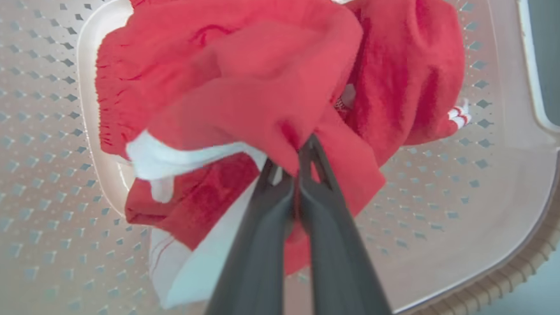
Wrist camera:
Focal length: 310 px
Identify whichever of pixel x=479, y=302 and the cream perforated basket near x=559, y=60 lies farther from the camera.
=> The cream perforated basket near x=559, y=60
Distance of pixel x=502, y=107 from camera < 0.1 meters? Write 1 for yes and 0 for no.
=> 0
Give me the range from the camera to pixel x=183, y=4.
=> 0.167 meters
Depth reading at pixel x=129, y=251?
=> 0.207 meters
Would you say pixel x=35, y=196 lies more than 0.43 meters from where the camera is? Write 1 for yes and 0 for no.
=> 0
